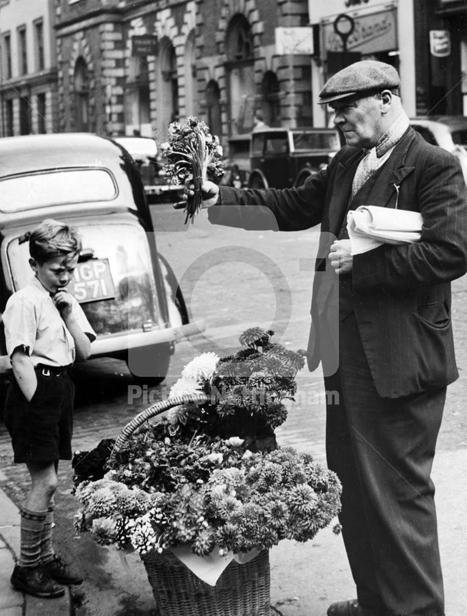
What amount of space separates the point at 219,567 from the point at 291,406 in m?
3.61

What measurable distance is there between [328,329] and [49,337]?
1.14 m

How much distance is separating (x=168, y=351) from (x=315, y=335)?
3834mm

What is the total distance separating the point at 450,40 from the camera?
24156 mm

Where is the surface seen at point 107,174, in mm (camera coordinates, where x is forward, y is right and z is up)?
(7238, -1018, 1085)

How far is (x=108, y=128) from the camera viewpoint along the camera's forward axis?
37562 mm

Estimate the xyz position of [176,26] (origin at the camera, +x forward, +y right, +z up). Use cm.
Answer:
(3412, -219, 1076)

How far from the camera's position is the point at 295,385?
332 centimetres

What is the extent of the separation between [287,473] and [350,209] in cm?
97

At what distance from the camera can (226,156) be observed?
2738 cm

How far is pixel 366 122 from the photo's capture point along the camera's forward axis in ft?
9.98

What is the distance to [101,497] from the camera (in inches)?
118

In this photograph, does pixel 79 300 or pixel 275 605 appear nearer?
pixel 275 605

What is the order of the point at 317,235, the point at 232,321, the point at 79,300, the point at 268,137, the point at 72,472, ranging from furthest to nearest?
the point at 268,137 > the point at 317,235 > the point at 232,321 > the point at 79,300 > the point at 72,472

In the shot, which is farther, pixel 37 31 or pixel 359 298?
pixel 37 31

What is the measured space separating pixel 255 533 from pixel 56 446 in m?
1.11

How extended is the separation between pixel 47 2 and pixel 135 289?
24190mm

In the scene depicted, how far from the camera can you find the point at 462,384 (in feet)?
22.5

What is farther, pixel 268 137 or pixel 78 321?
pixel 268 137

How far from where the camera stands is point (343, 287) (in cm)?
319

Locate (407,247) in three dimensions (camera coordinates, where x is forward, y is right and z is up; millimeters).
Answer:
(2961, 576, 199)

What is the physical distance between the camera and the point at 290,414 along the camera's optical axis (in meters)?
6.38

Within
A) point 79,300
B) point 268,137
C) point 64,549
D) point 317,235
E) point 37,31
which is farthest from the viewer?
point 37,31
